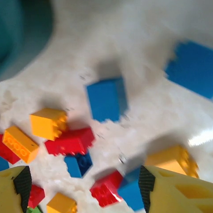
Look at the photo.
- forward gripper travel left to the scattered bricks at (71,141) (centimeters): 10.8
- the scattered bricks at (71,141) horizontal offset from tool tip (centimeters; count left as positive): +1.6
